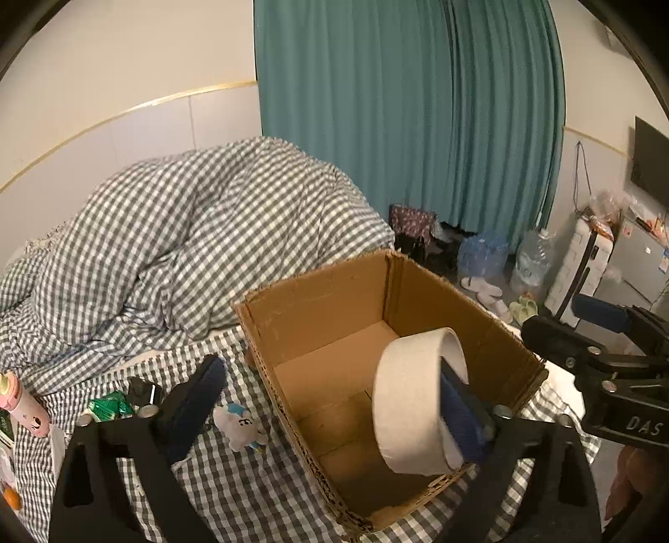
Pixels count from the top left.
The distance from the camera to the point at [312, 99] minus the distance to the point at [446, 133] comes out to -20.5 inches.
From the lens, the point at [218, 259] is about 15.5 inches away.
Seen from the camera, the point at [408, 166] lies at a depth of 67.2 inches.
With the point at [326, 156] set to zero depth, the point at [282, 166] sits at -34.1 inches.
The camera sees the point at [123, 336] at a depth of 15.3 inches.
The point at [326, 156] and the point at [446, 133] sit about 44.2 inches from each other.
